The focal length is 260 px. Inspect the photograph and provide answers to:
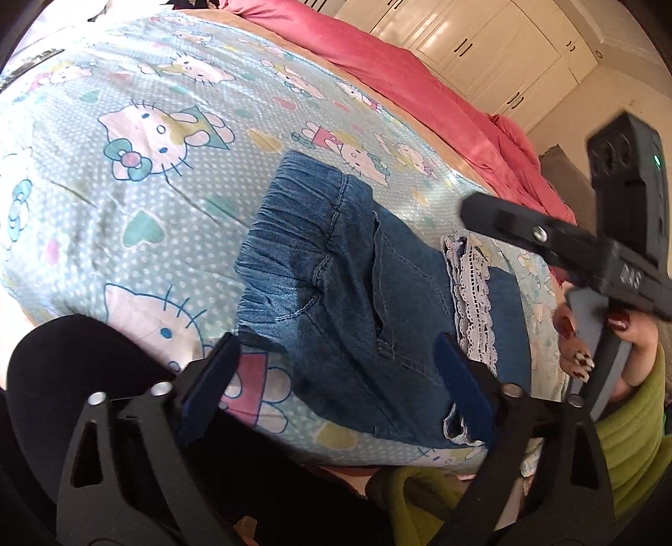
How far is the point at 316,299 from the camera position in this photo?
0.107m

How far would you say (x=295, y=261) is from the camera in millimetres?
105

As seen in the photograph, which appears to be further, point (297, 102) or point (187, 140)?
point (297, 102)

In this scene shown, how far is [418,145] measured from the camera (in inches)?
17.78

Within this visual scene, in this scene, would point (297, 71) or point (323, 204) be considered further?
point (297, 71)

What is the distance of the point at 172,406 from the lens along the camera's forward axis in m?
0.060

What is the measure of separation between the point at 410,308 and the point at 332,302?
82 mm

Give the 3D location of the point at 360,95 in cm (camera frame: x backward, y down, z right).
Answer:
(-46.3, -36.6, 5.2)

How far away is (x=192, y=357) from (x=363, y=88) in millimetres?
678

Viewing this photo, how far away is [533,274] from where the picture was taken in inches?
19.80

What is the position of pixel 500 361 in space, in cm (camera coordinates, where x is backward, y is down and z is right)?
(-21.5, 9.7, 17.0)

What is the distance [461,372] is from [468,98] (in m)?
2.993

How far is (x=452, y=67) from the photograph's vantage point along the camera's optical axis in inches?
72.05

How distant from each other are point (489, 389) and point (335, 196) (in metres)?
0.111

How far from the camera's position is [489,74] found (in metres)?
1.737

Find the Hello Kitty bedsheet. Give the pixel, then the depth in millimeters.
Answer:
(125, 177), 121 millimeters

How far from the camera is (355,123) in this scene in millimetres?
352

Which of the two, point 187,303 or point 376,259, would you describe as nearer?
point 187,303
